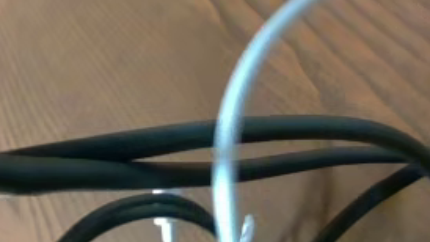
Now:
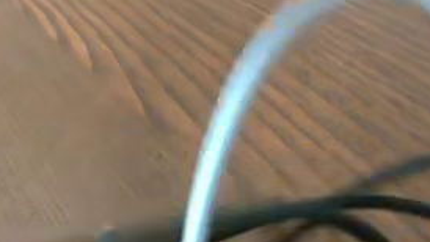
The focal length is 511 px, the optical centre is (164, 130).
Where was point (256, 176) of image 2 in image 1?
[343, 87]
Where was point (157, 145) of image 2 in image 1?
[235, 56]
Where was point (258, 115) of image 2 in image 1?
[346, 24]
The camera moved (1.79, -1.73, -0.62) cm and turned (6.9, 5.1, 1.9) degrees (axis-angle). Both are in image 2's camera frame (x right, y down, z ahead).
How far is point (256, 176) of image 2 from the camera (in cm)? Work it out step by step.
Match in image 1: (343, 87)
Lens distortion: small
With the camera's turn undone = (343, 87) rotated by (-6.9, -5.1, -1.9) degrees = (292, 144)
Parallax in x = 292 - 256 = 36 px
Pixels from centre = 292 - 164 = 128 px
Depth = (focal length × move right - pixels from centre × move ahead) / parallax = (511 × 1.79 - 128 × (-0.62)) / 36 = (914.69 - (-79.36)) / 36 = 994.05 / 36 = 27.6 cm
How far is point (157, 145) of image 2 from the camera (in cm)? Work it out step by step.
Match in image 1: (235, 56)
Lens distortion: small
With the camera's turn undone = (235, 56) rotated by (-6.9, -5.1, -1.9) degrees = (187, 117)
Parallax in x = 187 - 157 = 30 px
Pixels from centre = 187 - 164 = 23 px
Depth = (focal length × move right - pixels from centre × move ahead) / parallax = (511 × 1.79 - 23 × (-0.62)) / 30 = (914.69 - (-14.26)) / 30 = 928.95 / 30 = 31.0 cm
